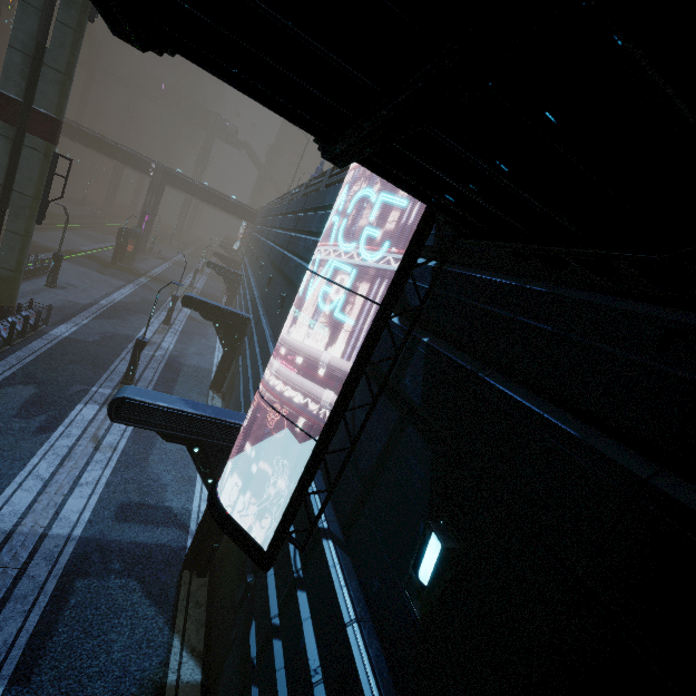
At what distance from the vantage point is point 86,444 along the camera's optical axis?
42.3ft

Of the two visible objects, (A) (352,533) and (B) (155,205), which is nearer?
(A) (352,533)

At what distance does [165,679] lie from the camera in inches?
301

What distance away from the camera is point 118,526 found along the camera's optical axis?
10.5 meters

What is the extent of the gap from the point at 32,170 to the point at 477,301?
69.0 feet

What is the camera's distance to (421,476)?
4007 mm

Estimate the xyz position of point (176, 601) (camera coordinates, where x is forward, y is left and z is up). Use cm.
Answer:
(922, 443, -656)

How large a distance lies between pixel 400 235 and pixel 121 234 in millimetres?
42424

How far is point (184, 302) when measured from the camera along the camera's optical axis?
18.9 m

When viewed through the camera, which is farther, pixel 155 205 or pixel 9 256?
pixel 155 205

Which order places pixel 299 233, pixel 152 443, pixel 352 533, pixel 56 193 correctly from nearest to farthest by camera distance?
1. pixel 352 533
2. pixel 152 443
3. pixel 299 233
4. pixel 56 193

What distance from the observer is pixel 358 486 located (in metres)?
5.10

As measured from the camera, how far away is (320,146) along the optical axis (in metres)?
2.80

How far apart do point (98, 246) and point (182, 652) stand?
4954cm

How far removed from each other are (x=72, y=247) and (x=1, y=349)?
32922 mm

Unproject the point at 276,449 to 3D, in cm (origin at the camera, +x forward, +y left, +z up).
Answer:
(848, 169, -241)

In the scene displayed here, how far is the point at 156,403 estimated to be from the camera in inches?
322

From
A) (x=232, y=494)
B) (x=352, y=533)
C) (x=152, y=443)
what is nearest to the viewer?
(x=352, y=533)

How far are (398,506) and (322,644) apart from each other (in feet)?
6.29

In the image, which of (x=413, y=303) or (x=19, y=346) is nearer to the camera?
(x=413, y=303)

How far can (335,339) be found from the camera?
781 centimetres

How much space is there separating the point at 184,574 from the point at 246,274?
2699 centimetres

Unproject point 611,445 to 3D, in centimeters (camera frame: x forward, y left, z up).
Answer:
(229, -171, -63)
